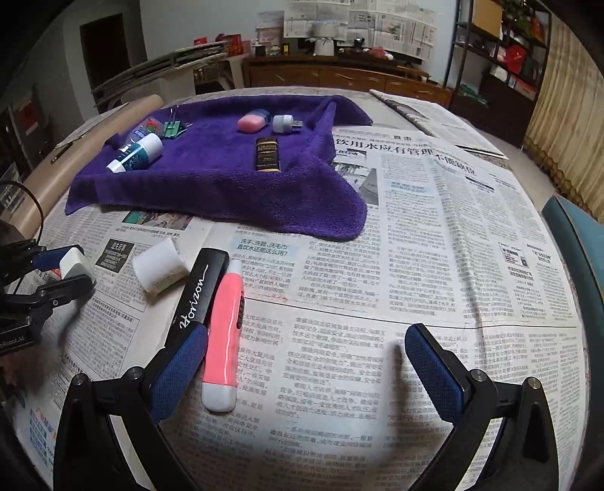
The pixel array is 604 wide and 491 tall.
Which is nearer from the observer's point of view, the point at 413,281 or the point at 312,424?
the point at 312,424

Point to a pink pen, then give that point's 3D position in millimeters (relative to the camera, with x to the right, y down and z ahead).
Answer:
(225, 340), at (-41, 42, 108)

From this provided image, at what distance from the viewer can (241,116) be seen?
28.9cm

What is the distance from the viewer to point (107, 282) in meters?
0.137

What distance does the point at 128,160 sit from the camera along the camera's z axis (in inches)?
7.56

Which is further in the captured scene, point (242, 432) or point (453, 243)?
point (453, 243)

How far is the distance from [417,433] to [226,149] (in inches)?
11.77

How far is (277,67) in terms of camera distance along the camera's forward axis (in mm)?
1475

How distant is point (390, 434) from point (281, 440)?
0.056 metres

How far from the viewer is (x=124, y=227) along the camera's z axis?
6.72 inches

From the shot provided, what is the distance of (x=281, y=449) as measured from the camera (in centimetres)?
8.5

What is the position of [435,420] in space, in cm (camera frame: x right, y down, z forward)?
(7.0, 8.8, 8.9)

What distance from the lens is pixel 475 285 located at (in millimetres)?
135

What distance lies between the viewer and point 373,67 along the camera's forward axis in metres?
1.390

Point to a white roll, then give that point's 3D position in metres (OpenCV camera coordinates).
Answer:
[161,268], at (-0.089, 0.006, 0.122)

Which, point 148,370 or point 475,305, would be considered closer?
point 148,370

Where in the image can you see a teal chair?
(577,234)

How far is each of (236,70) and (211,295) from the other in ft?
7.166

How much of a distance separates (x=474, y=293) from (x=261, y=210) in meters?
0.162

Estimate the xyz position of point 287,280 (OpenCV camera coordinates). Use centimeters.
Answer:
(-1.1, 1.3, 14.2)
